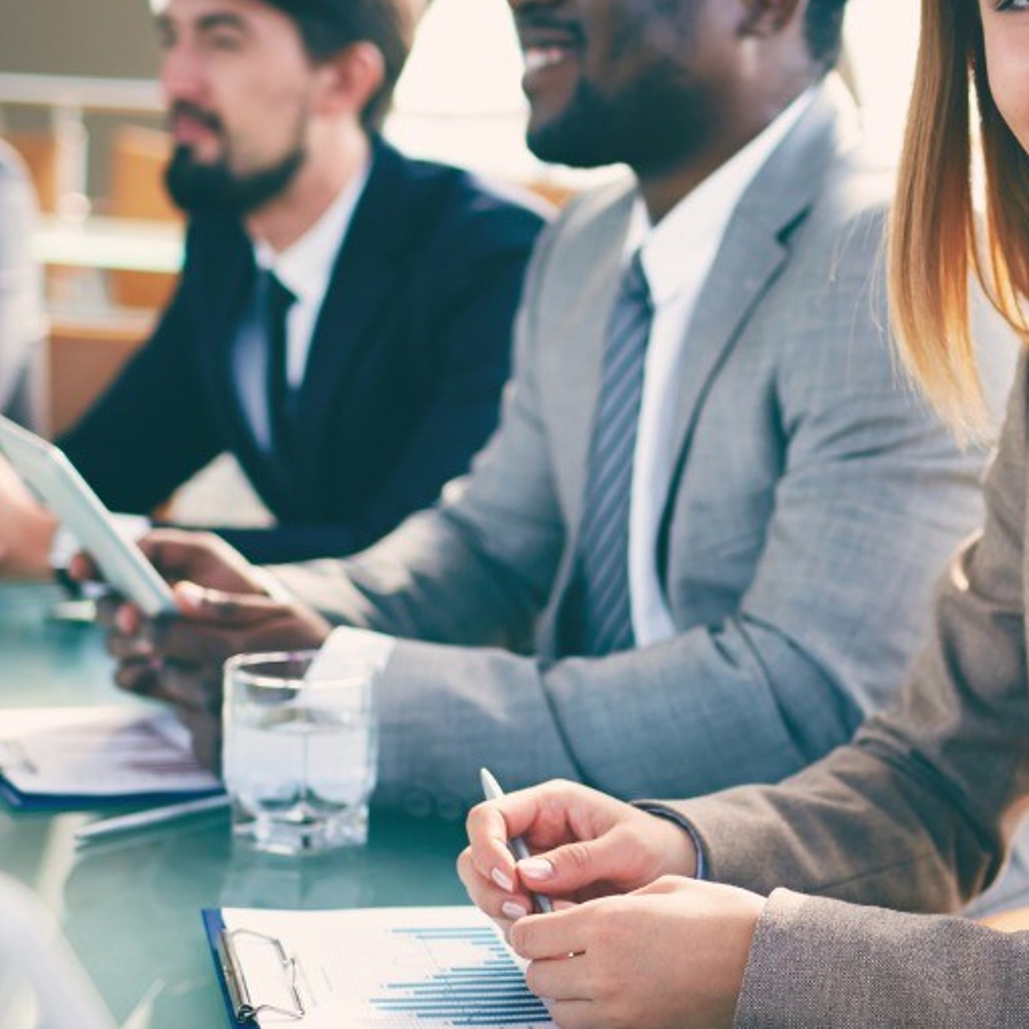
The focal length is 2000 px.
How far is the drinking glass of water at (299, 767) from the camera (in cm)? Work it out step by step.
Endpoints: (298, 651), (298, 856)
Actual span ≈ 14.4 cm
Span in pixels = 856 − 651 = 205 px
Distance from the camera = focal length × actual span ÷ span in pixels = 2000 × 14.4 ÷ 205 = 140.5 cm
